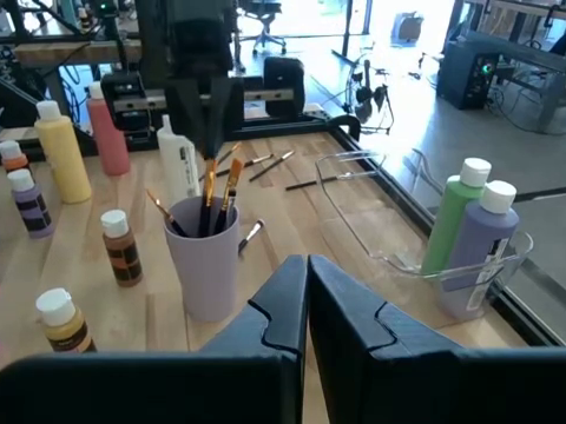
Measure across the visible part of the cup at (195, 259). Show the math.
Actual size ≈ 6.7 cm
Endpoints: (172, 259), (237, 259)
Size in pixels = 237 − 172 = 65 px
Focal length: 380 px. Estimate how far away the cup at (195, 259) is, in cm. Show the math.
Depth = focal length × actual size / size in pixels = 380 × 6.7 / 65 = 39.2 cm
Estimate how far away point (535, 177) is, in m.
2.355
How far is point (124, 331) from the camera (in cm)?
42.3
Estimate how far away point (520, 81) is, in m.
3.006
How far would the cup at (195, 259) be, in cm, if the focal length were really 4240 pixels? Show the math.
Depth = focal length × actual size / size in pixels = 4240 × 6.7 / 65 = 437.0 cm
